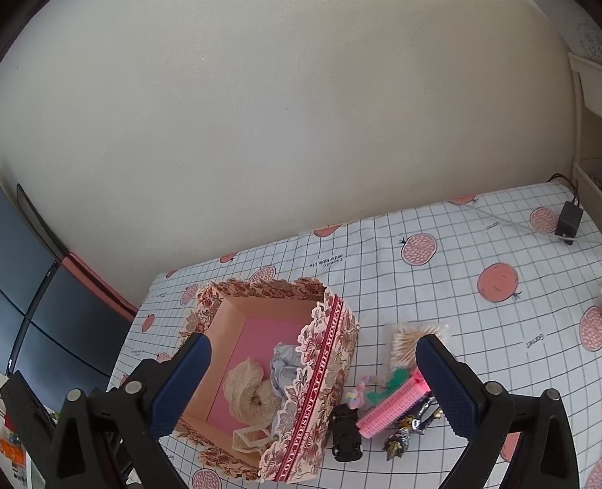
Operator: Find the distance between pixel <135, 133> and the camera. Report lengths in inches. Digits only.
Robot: 19.7
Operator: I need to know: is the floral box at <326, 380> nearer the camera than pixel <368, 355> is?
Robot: yes
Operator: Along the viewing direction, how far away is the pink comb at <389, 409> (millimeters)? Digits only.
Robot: 203
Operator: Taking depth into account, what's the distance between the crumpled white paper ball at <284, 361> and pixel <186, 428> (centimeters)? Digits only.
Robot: 17.0
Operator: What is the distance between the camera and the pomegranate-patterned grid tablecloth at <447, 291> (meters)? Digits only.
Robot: 0.306
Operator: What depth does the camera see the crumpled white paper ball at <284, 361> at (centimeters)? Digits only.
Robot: 29.5
